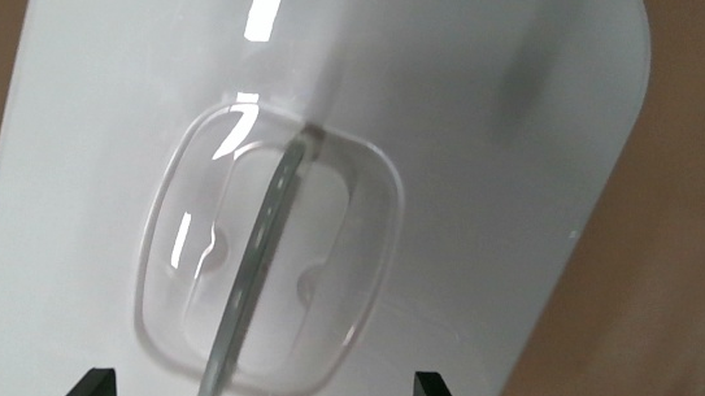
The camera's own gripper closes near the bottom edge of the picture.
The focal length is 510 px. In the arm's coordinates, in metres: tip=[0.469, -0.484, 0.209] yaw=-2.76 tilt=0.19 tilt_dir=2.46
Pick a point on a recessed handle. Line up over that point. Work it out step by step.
Recessed handle: at (249, 277)
Where the gripper would land: (260, 276)
Error right in the picture ≈ -0.005 m
Error up in the picture ≈ 0.000 m
Picture right, in the arm's axes = (cos(yaw), sin(yaw)) = (cos(-2.76), sin(-2.76)) = (-0.928, -0.372)
Picture up, in the arm's axes = (-sin(yaw), cos(yaw)) = (0.372, -0.928)
Move = error right * picture right + error up * picture up = -0.005 * (-0.928, -0.372) + 0.000 * (0.372, -0.928) = (0.005, 0.002) m
Goal = tip + move = (0.469, -0.484) + (0.005, 0.002) = (0.474, -0.482) m
Distance to move = sqrt(0.005^2 + 0.002^2) = 0.005 m
Already lined up (within 0.02 m)? 0.005 < 0.02, so yes
